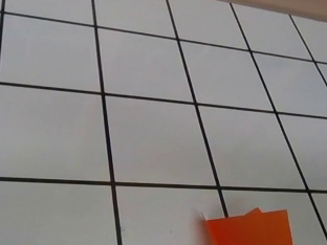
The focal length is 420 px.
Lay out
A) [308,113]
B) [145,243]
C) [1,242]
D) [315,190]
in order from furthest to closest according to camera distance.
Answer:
[308,113], [315,190], [145,243], [1,242]

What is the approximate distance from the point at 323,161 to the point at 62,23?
316 millimetres

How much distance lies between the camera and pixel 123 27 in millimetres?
477

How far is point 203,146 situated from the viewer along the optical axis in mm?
405

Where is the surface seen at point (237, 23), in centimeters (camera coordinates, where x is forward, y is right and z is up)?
(56.6, 9.7, 13.1)

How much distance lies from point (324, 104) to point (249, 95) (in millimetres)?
106

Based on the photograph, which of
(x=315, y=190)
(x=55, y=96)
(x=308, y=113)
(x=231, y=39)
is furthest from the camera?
(x=231, y=39)

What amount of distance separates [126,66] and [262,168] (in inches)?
6.83

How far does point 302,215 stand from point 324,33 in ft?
1.108

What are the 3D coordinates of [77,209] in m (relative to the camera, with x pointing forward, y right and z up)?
(0.316, -0.067, -0.068)

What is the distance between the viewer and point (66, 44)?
427 mm

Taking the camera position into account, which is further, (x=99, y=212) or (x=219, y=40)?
(x=219, y=40)

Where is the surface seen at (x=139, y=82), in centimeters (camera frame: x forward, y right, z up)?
(43.0, -2.6, 4.1)

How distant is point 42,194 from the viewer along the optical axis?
314mm

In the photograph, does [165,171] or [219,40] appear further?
[219,40]

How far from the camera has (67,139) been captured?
353mm

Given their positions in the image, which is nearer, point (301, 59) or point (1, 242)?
point (1, 242)

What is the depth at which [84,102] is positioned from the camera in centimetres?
38.6

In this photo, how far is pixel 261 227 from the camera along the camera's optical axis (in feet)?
1.156

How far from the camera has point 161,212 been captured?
0.342 m

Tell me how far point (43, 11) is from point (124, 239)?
26.8 cm

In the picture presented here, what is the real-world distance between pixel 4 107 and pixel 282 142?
11.15 inches

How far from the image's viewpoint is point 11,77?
37.4 centimetres
